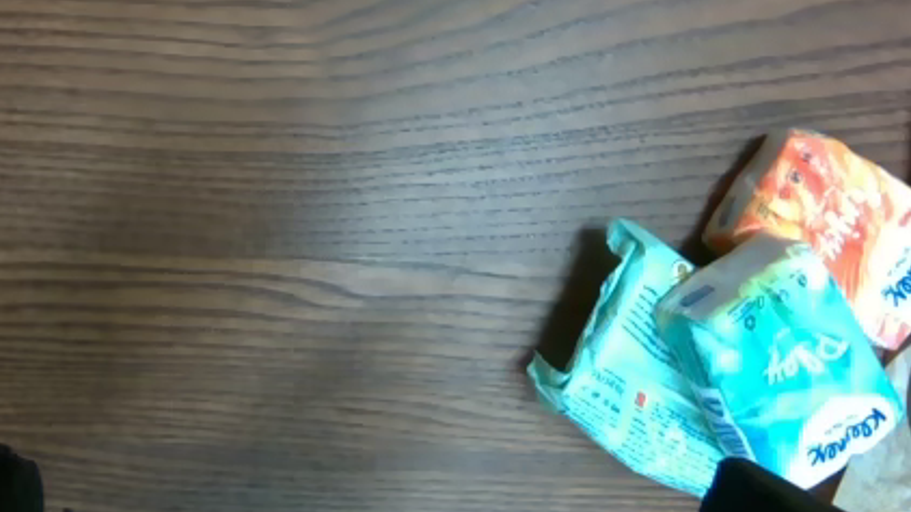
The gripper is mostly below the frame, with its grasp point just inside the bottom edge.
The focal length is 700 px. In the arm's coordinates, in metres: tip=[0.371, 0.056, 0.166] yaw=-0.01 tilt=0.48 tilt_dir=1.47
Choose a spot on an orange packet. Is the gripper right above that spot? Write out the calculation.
Orange packet: at (817, 195)
Spot straight below the gripper: (340, 336)
Gap right in the picture ≈ 0.170 m
Gap up in the picture ≈ 0.055 m
Picture right, in the arm's axes = (cos(yaw), sin(yaw)) = (cos(-0.01), sin(-0.01)) = (1.000, -0.010)
Picture up, in the arm's axes = (-sin(yaw), cos(yaw)) = (0.010, 1.000)
Move = gap right · picture right + gap up · picture up = 0.170 · (1.000, -0.010) + 0.055 · (0.010, 1.000) = (0.171, 0.053) m
Goal = tip + move = (0.371, 0.056) + (0.171, 0.053) = (0.542, 0.109) m
Distance to move = √(0.171² + 0.053²) = 0.179 m
Lined up (within 0.02 m)? 0.179 ≥ 0.02, so no
